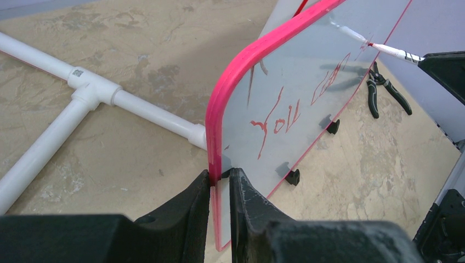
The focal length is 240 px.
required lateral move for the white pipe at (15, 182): left
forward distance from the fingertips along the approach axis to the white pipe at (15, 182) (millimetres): 58
